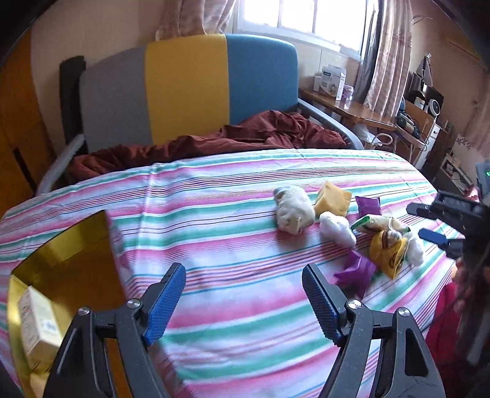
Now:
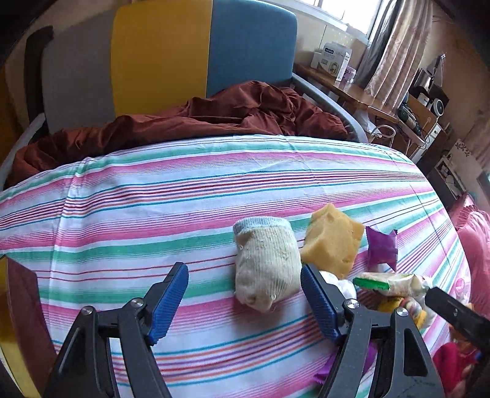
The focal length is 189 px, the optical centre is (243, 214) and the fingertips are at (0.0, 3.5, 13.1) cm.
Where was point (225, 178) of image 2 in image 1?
[261, 173]
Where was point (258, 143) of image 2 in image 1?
[279, 153]
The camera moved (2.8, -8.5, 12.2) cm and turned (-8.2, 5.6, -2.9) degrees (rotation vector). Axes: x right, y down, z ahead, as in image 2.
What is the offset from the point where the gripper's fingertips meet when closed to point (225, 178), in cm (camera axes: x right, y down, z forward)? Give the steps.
Match in image 1: (261, 173)
Lens distortion: small
Corrected for the turn = (261, 173) rotated by (8.2, -5.6, 2.9) degrees = (246, 144)
Parallax in y = 144 - 178 = -34 px
Pixels from centre = 144 - 214 = -70 px
Depth = (focal length · move down - pixels from centre · move ahead) / parallax = (189 · (-8.5) - (-70) · 12.2) / (-34) = (-1606.5 - (-854)) / (-34) = -752.5 / (-34) = 22.1 cm
Right of the camera = (x - centre x) · depth / focal length = (225 - 243) · 22.1 / 189 = -2.1 cm
Down from the camera = (y - centre y) · depth / focal length = (178 - 214) · 22.1 / 189 = -4.2 cm
From the fingertips = (right, down, depth) - fingertips = (-2.1, -4.2, 22.1) - (0.0, 3.5, 13.1) = (-2.1, -7.7, 9.0) cm
Between the fingers? no
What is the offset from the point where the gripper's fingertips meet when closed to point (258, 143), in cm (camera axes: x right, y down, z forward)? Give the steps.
Match in image 1: (279, 153)
Lens distortion: small
Corrected for the turn = (279, 153) rotated by (8.2, -5.6, 2.9) degrees = (266, 124)
Parallax in y = 124 - 143 = -19 px
Pixels from centre = 124 - 214 = -90 px
Depth = (focal length · move down - pixels from centre · move ahead) / parallax = (189 · (-8.5) - (-90) · 12.2) / (-19) = (-1606.5 - (-1098)) / (-19) = -508.5 / (-19) = 26.8 cm
Right of the camera ≈ 2.3 cm
Down from the camera ≈ -10.7 cm
From the fingertips = (right, down, depth) - fingertips = (2.3, -10.7, 26.8) - (0.0, 3.5, 13.1) = (2.3, -14.2, 13.7) cm
Between the fingers? no
